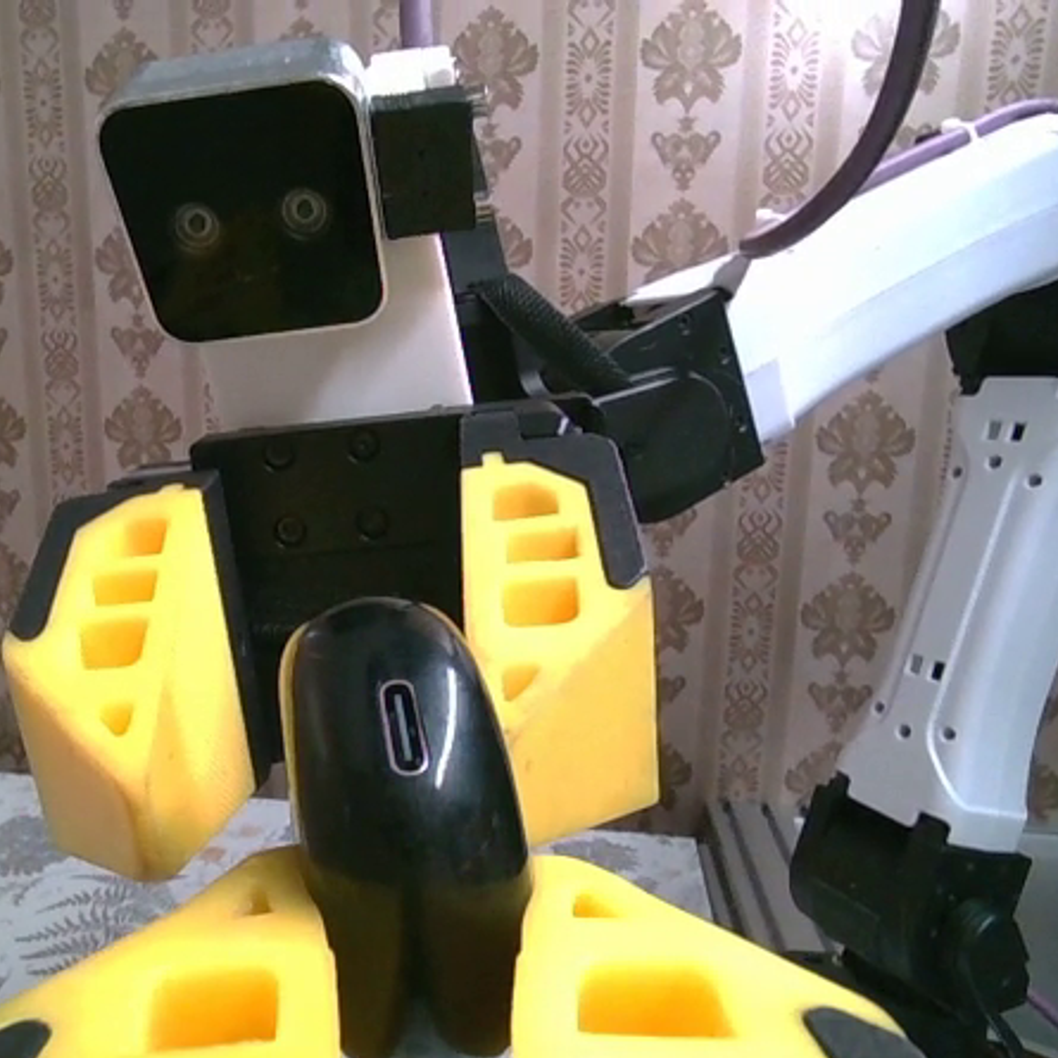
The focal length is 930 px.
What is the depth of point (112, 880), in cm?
63.0
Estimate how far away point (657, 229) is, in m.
0.674
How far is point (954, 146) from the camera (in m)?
0.349
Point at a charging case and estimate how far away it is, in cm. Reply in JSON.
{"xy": [405, 835], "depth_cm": 7.4}
